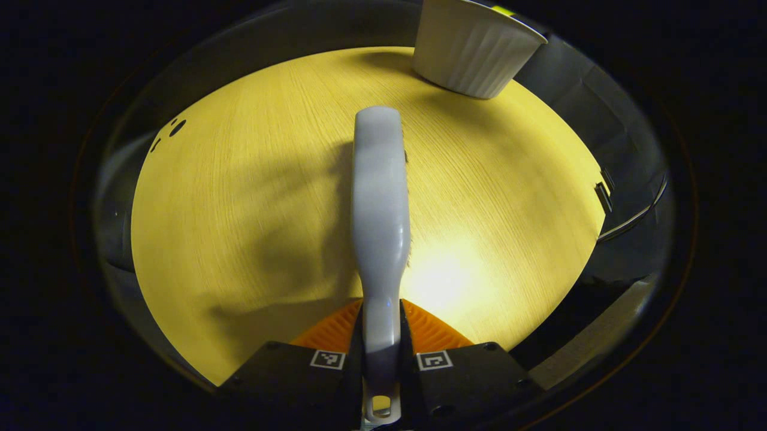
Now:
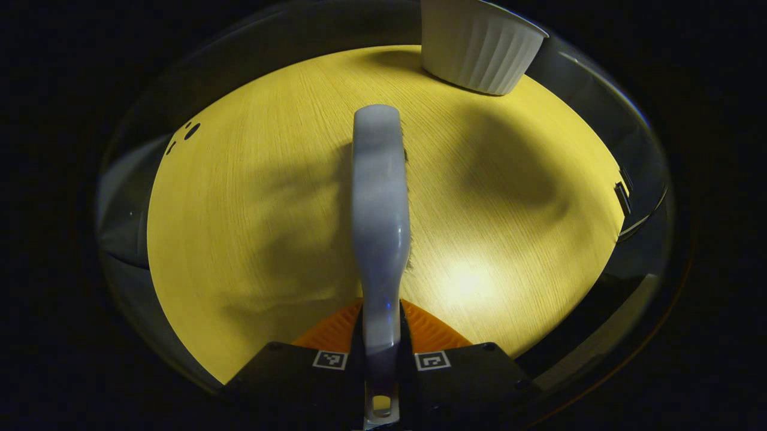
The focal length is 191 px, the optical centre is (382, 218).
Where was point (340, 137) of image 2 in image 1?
[333, 136]
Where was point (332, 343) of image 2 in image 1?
on the gripper
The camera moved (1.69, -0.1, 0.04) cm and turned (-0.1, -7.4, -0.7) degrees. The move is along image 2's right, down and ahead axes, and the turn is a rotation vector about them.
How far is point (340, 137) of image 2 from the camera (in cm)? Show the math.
Match in image 1: (333, 136)
Lens distortion: too large to triangulate
Depth ≈ 17.4 cm
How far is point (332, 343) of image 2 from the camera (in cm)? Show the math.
Match in image 1: it moves with the camera, so can't triangulate
Depth ≈ 7.3 cm
